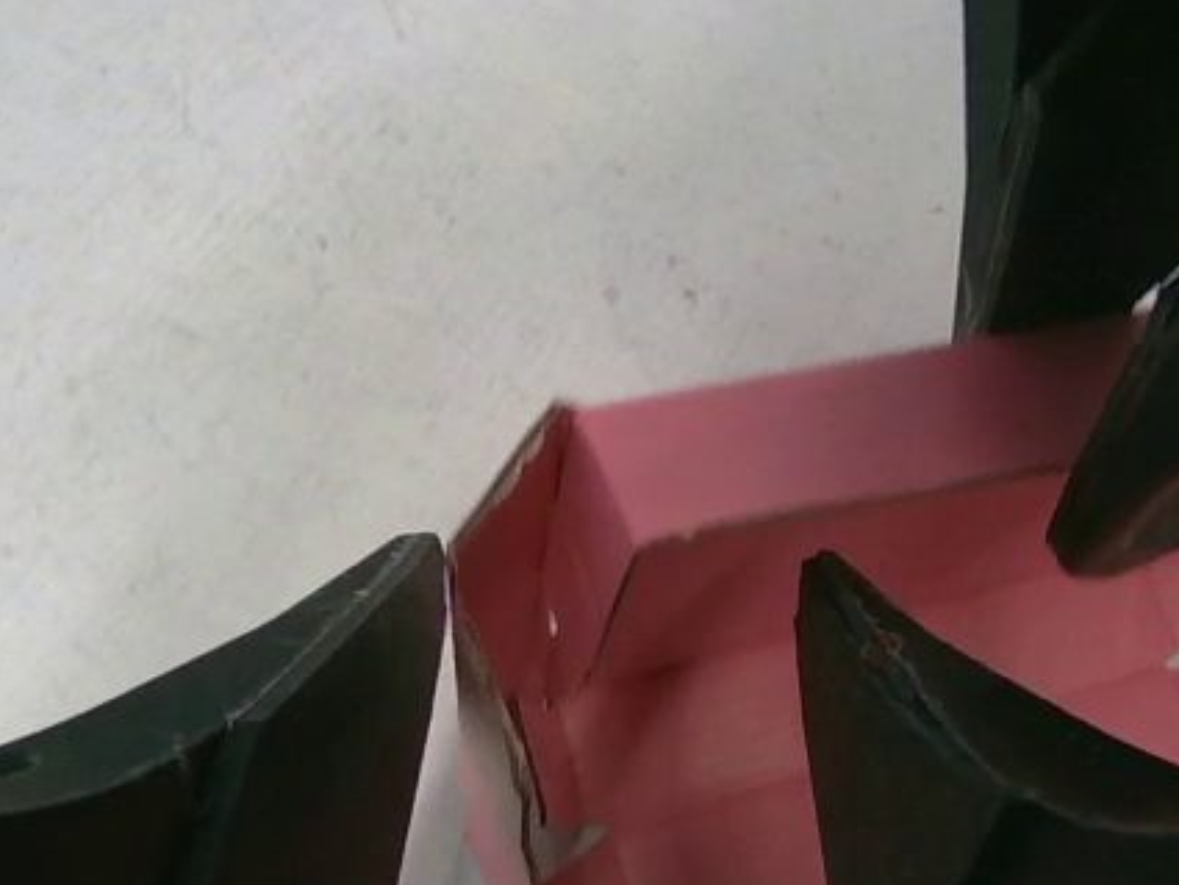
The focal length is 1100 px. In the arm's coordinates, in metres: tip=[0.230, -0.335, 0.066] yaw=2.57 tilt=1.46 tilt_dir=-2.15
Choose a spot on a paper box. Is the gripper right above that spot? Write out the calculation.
Paper box: at (642, 828)
Spot straight below the gripper: (615, 570)
Offset right in the picture ≈ 0.011 m
Offset up in the picture ≈ -0.021 m
Picture right, in the arm's axes = (cos(yaw), sin(yaw)) = (cos(2.57), sin(2.57)) = (-0.841, 0.541)
Picture up, in the arm's axes = (-sin(yaw), cos(yaw)) = (-0.541, -0.841)
Move = offset right * picture right + offset up * picture up = 0.011 * (-0.841, 0.541) + (-0.021) * (-0.541, -0.841) = (0.002, 0.024) m
Goal = tip + move = (0.230, -0.335) + (0.002, 0.024) = (0.232, -0.311) m
Length of the move = sqrt(0.002^2 + 0.024^2) = 0.024 m
Lined up (within 0.02 m)? 0.024 >= 0.02, so no
